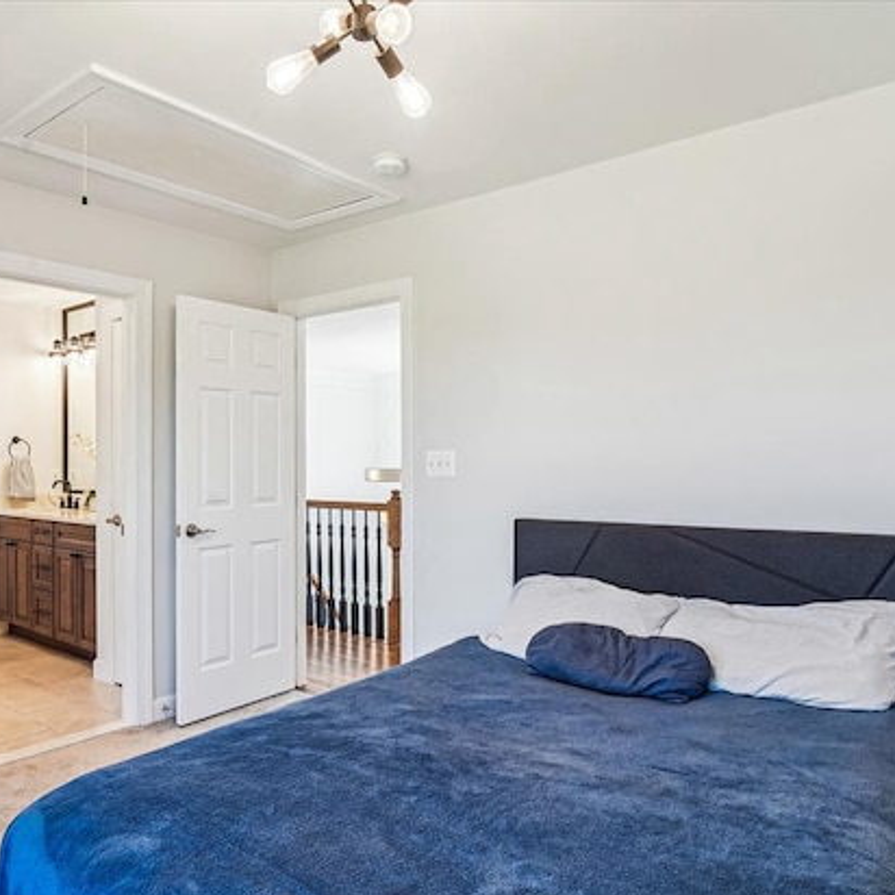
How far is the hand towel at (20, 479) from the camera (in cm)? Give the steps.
Endpoints: (21, 458), (22, 500)
Physical span ≈ 31.6 cm
Span in the image = √((22 - 21)² + (500 - 458)²) = 42 px
Focal length ≈ 740 px
Depth = focal length · physical span / span in the image = 740 · 31.6 / 42 = 556.8 cm
